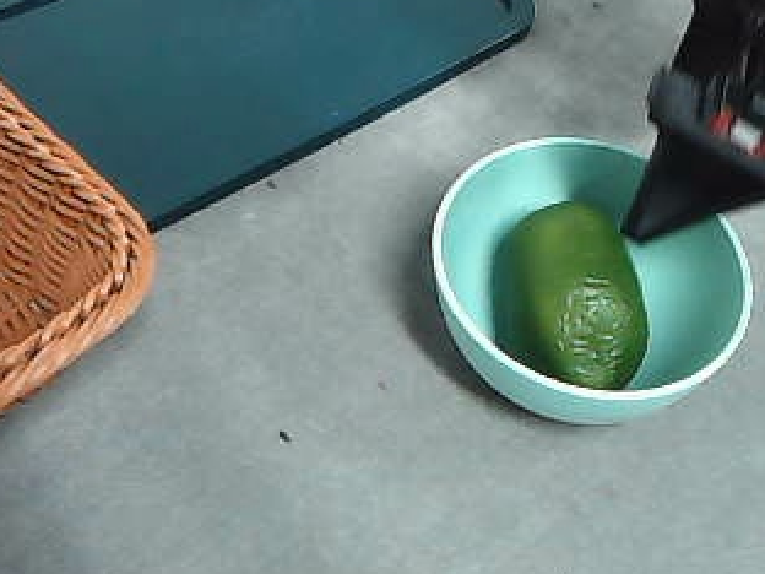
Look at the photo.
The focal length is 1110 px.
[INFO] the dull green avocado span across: 56 millimetres.
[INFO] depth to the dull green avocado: 422 millimetres.
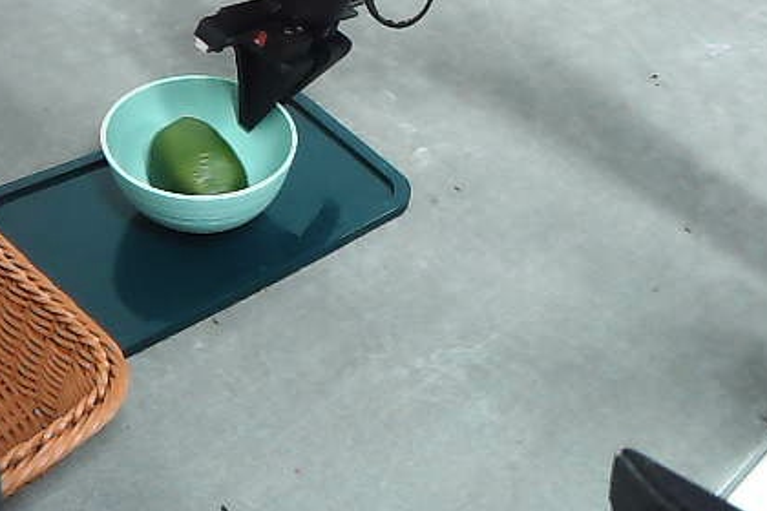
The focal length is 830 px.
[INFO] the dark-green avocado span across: 58 millimetres.
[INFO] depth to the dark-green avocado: 529 millimetres.
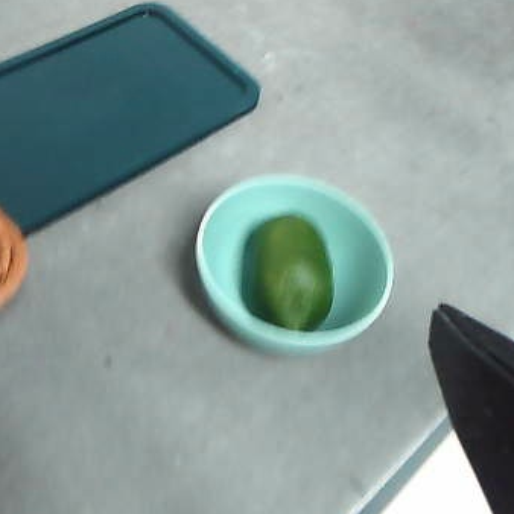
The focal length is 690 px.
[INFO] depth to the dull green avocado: 426 millimetres.
